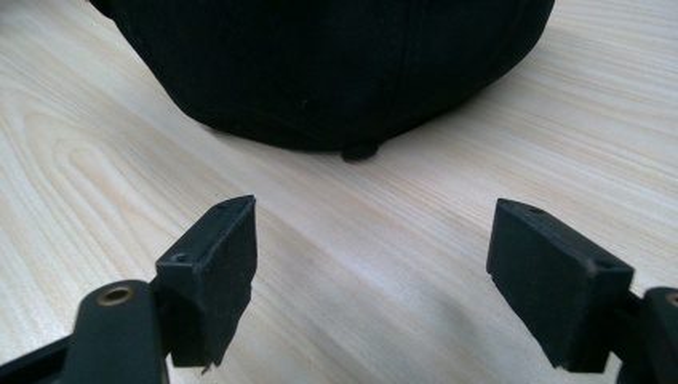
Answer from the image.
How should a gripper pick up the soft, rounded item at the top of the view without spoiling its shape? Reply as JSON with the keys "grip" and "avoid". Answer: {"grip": "pinch a fold or edge of the fabric gently", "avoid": "pressing down hard and crushing it"}
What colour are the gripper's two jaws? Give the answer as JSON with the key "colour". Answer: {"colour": "black"}
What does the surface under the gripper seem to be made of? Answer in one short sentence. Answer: It seems to be made of wood or a wood-effect laminate.
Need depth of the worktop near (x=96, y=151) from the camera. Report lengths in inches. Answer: 6.8in
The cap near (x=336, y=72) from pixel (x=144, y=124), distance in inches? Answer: 4.7in
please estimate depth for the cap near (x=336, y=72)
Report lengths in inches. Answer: 4.9in
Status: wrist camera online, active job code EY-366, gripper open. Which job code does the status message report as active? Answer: Job code EY-366
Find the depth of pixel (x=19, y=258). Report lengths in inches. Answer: 5.5in
